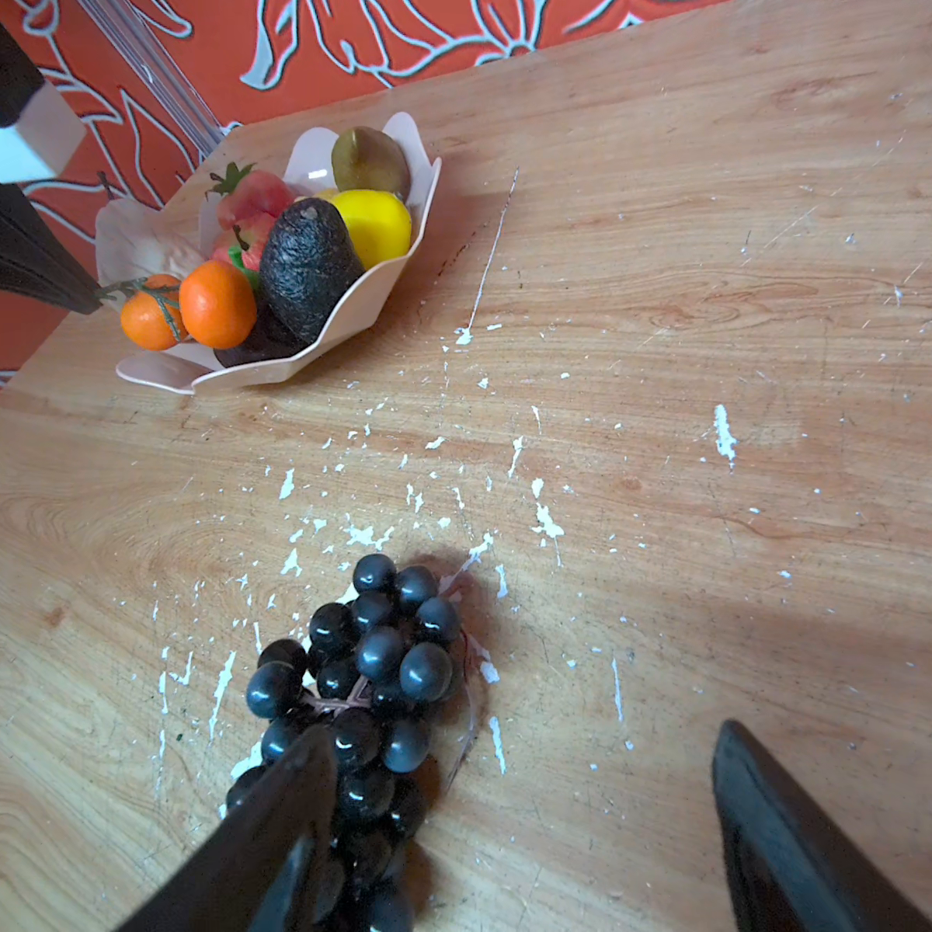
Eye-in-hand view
Find the real distance, not the image one, between the yellow lemon at (380, 224) and the dark avocado at (312, 266).
A: 7.3 cm
B: 3.5 cm
Answer:
A: 7.3 cm
Depth of the dark avocado at (312, 266) from the viewer?
A: 28.5 cm
B: 10.5 cm
C: 17.3 cm
Answer:
A: 28.5 cm
Tell me how long the dark avocado at (312, 266) is, end to end.
A: 14.1 cm
B: 3.1 cm
C: 1.4 cm
D: 6.6 cm
Answer:
D: 6.6 cm
